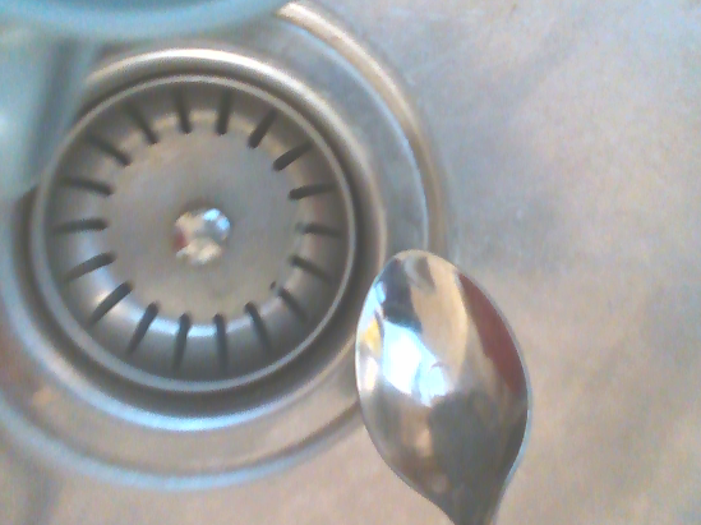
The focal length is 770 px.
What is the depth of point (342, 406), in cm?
19.8
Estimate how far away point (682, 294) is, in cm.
19.6
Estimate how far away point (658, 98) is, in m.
0.18
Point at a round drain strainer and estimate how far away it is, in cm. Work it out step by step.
Position in the image: (194, 220)
Edges: (33, 232), (354, 232)
Span in the image = 354 − 33 = 321 px
Physical span ≈ 7.6 cm
Distance = focal length × physical span / span in the image = 770 × 7.6 / 321 = 18.2 cm
